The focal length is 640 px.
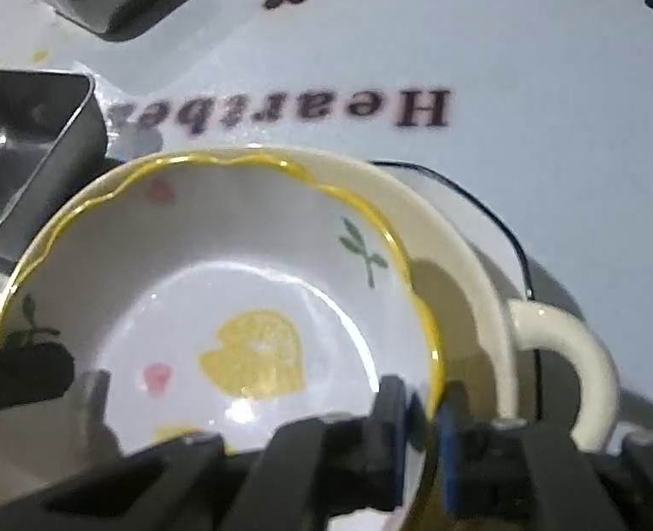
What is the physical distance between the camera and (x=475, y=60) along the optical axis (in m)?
0.307

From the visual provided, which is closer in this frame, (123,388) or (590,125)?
(123,388)

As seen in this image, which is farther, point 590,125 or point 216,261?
point 590,125

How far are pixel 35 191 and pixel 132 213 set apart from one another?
11.3 centimetres

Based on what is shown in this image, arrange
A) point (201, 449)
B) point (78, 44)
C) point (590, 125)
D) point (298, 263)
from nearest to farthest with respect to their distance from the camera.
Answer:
1. point (201, 449)
2. point (298, 263)
3. point (590, 125)
4. point (78, 44)

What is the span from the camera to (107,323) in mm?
213

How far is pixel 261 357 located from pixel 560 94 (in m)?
0.193

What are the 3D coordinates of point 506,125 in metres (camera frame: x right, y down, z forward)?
(0.082, -0.065, 0.280)

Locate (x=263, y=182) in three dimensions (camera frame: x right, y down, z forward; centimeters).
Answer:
(-1.9, -2.5, 19.1)

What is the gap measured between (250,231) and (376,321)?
52 millimetres

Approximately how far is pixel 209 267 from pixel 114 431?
0.213ft

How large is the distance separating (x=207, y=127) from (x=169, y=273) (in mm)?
133

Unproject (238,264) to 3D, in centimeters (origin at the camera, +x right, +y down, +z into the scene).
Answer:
(-2.9, 0.0, 20.9)

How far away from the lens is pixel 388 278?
0.174 m

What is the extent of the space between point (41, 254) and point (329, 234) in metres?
0.096

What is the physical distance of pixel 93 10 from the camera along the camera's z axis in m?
0.377

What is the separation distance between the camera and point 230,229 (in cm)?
20.4

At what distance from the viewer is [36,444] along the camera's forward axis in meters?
0.189

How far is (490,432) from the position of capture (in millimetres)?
97

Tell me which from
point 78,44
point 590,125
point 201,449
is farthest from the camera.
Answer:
point 78,44

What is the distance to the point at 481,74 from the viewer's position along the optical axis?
0.989 feet

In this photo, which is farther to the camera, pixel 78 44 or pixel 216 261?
pixel 78 44

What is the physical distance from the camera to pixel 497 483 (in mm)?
89
